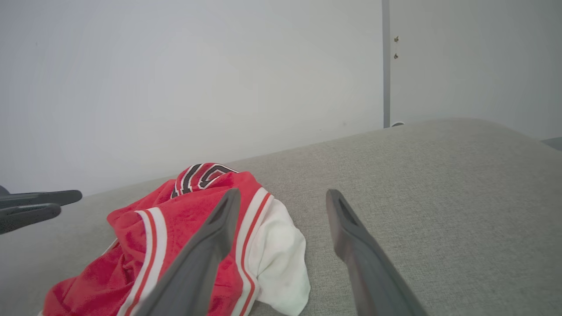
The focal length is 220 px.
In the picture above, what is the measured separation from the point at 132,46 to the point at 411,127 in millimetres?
581

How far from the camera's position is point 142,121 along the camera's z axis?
531 mm

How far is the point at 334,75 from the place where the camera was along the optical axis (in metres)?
0.499

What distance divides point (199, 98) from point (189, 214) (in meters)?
0.388

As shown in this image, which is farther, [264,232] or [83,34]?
[83,34]

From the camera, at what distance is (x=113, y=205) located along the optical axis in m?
0.391

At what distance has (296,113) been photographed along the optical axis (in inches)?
21.23

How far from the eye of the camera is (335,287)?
6.96 inches

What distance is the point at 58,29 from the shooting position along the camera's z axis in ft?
1.390

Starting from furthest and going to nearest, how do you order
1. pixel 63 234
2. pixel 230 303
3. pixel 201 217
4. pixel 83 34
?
1. pixel 83 34
2. pixel 63 234
3. pixel 201 217
4. pixel 230 303

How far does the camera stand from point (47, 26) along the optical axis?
41.8 centimetres

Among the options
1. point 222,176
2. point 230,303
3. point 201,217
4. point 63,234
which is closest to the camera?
point 230,303

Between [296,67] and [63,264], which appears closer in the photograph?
[63,264]

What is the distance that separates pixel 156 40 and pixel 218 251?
520 mm

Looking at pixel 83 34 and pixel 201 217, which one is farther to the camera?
pixel 83 34

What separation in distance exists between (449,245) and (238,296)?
0.590 feet

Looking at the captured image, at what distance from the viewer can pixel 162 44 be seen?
0.451m

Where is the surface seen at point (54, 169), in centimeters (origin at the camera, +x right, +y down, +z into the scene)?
(-64.3, 3.5, 58.8)

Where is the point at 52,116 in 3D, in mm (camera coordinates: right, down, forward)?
(-565, -101, 512)

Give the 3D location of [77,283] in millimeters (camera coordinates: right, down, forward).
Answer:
(-172, 108, 174)

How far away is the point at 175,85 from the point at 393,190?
0.489m

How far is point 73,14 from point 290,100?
485 mm

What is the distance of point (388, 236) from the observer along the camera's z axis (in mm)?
201
